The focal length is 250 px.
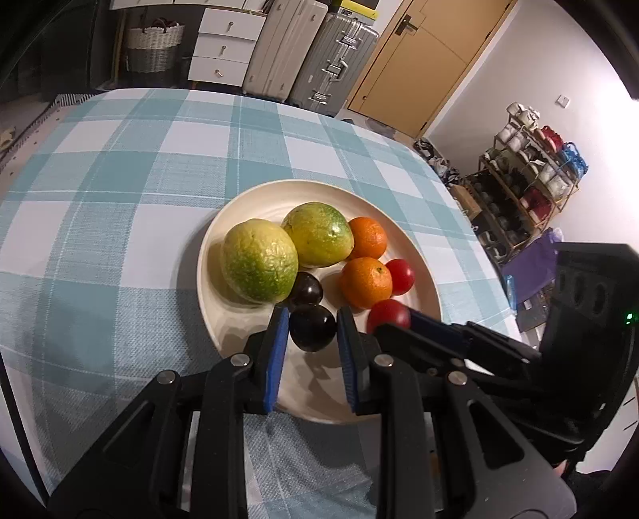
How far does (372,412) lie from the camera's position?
69 millimetres

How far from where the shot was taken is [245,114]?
306 mm

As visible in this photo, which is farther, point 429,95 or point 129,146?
point 429,95

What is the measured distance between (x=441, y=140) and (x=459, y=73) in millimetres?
739

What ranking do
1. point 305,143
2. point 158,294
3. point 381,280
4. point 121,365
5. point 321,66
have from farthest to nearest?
point 321,66 > point 305,143 > point 381,280 > point 158,294 > point 121,365

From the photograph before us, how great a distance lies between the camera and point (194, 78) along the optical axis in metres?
1.04

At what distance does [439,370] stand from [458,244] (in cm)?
29.0

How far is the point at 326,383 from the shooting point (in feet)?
0.47

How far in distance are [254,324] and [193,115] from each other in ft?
0.91

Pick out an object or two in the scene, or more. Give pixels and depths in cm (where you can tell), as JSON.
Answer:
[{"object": "woven basket", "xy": [154, 48]}, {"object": "cream plate", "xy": [248, 200], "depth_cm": 18.1}]

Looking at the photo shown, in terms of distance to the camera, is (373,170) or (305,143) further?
(373,170)

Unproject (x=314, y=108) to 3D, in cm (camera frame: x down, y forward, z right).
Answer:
(-87.9, 134.7, 0.8)

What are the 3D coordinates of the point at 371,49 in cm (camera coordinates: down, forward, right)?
(-115.6, 103.7, 33.6)

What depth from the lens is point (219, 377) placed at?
72 millimetres

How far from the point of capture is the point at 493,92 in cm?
136.9

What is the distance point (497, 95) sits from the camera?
52.65 inches

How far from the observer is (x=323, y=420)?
10.7 cm

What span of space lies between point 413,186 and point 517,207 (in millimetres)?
1494
